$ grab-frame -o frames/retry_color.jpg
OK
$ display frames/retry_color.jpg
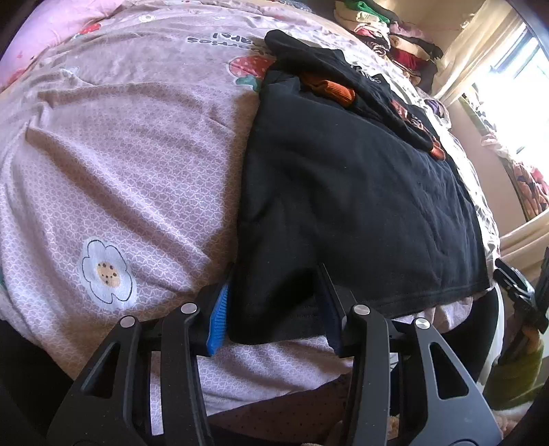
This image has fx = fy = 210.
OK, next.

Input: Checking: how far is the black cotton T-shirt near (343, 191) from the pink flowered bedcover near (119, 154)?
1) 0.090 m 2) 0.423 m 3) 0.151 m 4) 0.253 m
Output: 3
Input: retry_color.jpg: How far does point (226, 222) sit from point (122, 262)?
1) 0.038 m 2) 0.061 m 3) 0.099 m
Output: 2
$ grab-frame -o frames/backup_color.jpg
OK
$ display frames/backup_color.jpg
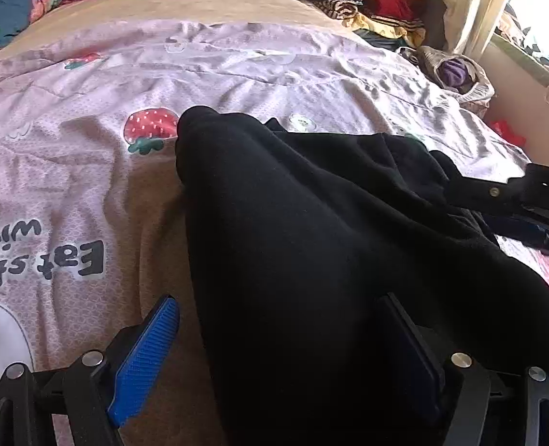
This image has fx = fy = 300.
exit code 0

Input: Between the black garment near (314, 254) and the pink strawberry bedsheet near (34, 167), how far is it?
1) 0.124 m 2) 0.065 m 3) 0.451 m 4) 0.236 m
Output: 4
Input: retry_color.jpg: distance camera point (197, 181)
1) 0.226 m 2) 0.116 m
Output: 2
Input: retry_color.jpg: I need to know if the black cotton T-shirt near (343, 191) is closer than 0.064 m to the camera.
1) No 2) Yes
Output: 1
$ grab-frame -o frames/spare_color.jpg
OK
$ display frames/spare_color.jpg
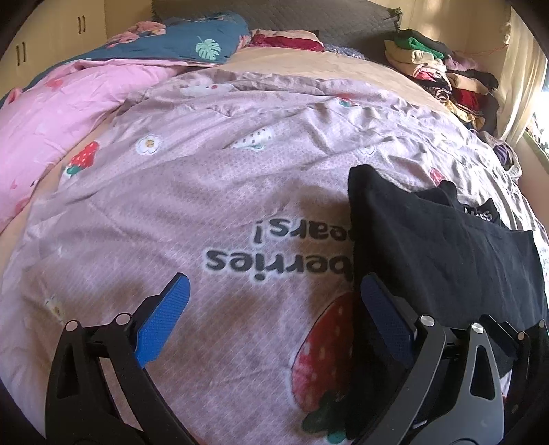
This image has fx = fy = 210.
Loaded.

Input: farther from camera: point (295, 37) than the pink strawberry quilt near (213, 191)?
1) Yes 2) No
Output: 1
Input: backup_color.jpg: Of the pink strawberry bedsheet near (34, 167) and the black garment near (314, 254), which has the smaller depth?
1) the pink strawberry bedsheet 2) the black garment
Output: 2
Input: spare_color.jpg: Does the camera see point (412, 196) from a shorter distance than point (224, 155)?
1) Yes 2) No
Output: 1
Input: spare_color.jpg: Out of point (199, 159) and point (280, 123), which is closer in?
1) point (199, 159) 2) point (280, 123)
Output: 1
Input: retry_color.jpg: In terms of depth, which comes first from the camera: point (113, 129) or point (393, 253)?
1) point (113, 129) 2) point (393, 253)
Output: 1
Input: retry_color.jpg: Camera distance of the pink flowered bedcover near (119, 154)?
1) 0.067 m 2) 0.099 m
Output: 2
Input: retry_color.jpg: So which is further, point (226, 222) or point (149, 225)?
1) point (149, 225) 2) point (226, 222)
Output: 2
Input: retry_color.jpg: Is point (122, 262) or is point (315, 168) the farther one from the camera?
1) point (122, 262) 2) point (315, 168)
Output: 2
